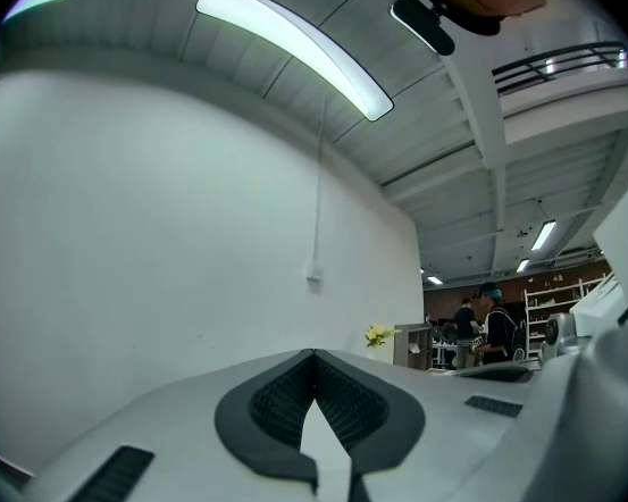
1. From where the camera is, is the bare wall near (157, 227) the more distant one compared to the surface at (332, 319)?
No.
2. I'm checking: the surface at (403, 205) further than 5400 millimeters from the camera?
No.
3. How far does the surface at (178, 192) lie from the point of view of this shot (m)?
0.612
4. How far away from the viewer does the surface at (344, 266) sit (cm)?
115.3
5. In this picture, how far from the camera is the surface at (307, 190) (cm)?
110.1
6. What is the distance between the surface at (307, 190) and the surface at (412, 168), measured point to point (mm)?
1323
